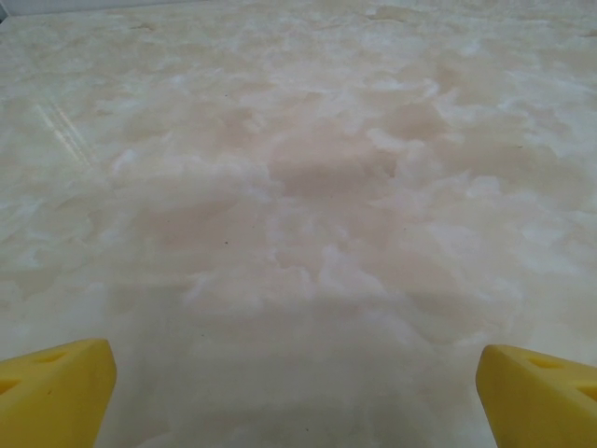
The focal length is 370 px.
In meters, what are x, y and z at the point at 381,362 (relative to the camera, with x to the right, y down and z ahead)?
(0.035, 0.053, 0.143)

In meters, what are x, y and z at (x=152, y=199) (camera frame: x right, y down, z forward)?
(-0.077, -0.015, 0.202)

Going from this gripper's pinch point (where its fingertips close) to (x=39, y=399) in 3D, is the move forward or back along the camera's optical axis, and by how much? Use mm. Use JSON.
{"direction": "back", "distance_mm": 24}

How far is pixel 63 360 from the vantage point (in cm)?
7.8

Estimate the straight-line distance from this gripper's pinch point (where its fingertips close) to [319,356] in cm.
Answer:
5.6

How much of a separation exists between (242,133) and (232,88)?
52 millimetres

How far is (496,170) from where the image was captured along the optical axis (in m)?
0.20

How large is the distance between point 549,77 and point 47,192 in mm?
328

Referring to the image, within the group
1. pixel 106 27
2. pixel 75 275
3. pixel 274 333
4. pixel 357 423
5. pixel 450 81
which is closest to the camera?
pixel 357 423

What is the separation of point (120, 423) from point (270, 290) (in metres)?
0.08

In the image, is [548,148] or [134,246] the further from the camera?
[548,148]

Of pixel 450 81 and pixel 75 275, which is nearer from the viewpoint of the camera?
pixel 75 275

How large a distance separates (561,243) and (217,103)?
0.21m

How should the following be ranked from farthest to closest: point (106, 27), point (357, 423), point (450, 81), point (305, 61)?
point (106, 27) → point (305, 61) → point (450, 81) → point (357, 423)

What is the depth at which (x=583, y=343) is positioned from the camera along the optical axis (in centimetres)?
14.2

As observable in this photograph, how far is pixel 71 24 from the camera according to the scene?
34.1cm

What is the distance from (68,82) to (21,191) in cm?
11.4

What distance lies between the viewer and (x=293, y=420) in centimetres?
13.3

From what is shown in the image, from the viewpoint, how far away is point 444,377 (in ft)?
0.45

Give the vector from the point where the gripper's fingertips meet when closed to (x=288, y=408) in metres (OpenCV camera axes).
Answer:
(-0.002, 0.033, 0.042)

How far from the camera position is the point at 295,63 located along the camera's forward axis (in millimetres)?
273

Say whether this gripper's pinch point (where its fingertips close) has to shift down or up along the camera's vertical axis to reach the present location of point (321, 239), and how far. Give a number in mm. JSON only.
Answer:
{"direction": "up", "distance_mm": 28}

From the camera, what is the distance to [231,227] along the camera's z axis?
0.19 meters

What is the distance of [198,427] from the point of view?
13.3cm

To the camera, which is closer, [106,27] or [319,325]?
[319,325]

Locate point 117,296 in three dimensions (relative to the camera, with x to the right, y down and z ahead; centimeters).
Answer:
(-8.1, 3.2, 16.8)

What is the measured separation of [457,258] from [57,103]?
285 mm
